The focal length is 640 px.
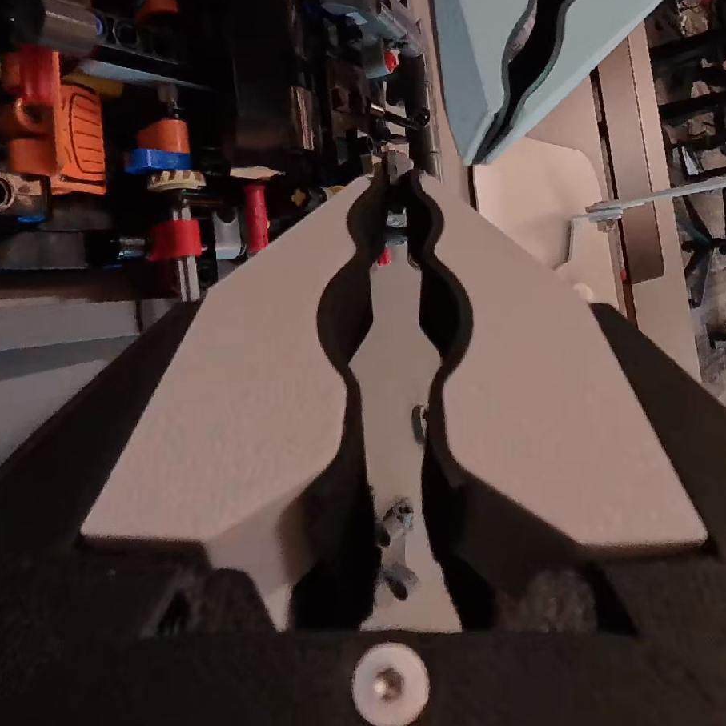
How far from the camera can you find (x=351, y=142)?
0.17m

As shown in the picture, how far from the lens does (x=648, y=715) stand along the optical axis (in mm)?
53

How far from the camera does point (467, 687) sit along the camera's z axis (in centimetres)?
5.5

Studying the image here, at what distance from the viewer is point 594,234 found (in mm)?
390

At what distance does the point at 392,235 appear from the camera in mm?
172

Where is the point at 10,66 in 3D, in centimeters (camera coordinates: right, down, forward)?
(-6.6, -5.7, 11.6)

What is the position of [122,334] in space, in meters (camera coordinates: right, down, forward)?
(-0.054, -0.009, 0.151)

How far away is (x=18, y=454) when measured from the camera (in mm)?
77

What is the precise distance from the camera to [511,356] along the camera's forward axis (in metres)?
0.09

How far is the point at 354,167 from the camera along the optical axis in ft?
0.55

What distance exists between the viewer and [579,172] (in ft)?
1.26

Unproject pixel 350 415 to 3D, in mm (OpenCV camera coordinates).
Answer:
(-1, 5, 79)
